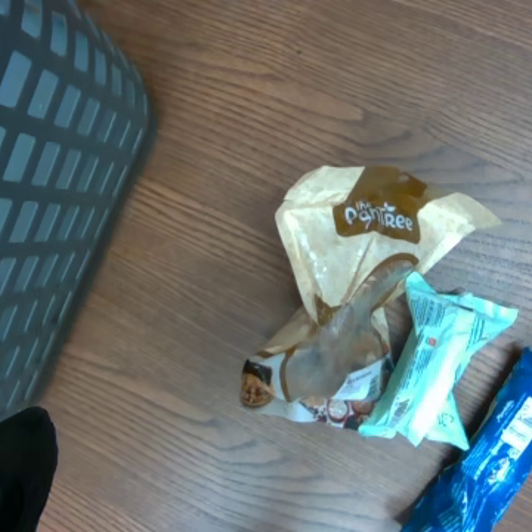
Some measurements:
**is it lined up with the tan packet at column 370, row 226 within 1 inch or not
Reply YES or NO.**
NO

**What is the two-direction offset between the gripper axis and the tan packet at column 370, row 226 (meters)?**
The sideways and vertical offset from the gripper's axis to the tan packet at column 370, row 226 is 0.044 meters to the right and 0.041 meters down.

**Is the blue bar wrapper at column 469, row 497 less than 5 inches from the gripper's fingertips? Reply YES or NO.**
NO

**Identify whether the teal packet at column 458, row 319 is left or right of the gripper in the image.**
From what I can see, right.

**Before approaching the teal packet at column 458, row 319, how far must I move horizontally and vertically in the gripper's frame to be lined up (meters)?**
Aligning the claw with the teal packet at column 458, row 319 in the end effector's frame takes 0.109 meters to the right and 0.107 meters down.

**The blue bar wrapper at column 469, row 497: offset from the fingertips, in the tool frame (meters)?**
Go 0.119 meters to the right, 0.223 meters down and 0.163 meters forward.

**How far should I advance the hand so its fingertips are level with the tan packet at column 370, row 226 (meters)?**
About 0.222 meters along the axis.

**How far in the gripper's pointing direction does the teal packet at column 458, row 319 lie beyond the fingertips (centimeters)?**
I'd say 21.4 centimeters.

